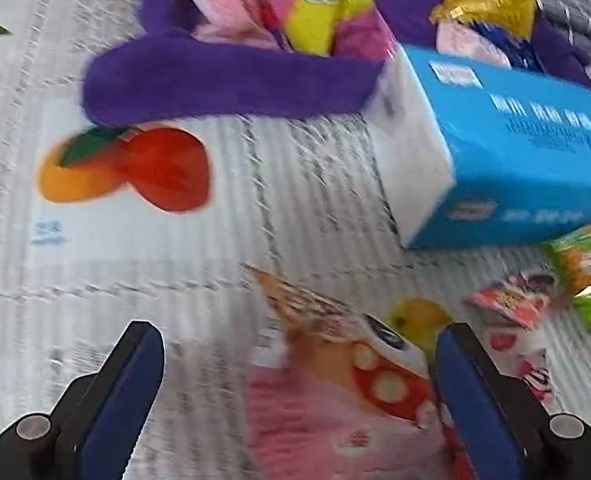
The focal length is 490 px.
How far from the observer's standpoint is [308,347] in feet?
0.450

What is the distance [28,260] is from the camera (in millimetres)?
178

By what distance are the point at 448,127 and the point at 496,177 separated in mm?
30

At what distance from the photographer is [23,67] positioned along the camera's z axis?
226mm

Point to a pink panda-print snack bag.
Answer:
[348, 430]

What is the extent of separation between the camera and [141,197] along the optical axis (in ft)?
0.681

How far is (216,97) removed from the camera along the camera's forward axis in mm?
235

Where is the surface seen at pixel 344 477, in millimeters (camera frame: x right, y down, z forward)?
(13, 67, 124)

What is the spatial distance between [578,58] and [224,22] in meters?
0.296

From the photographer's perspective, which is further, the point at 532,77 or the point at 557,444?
the point at 532,77

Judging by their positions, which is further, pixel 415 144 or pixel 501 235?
pixel 501 235

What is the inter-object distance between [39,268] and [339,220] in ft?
0.451

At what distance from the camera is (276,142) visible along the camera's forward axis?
245 millimetres

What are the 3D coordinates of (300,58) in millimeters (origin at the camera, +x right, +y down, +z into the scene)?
(2, -91, 233)

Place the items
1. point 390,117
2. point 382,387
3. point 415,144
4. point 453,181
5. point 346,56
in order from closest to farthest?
point 382,387, point 453,181, point 415,144, point 390,117, point 346,56

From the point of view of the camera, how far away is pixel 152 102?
0.222 metres

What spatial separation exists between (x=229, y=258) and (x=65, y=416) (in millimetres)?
131

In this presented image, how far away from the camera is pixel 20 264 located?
0.176 m
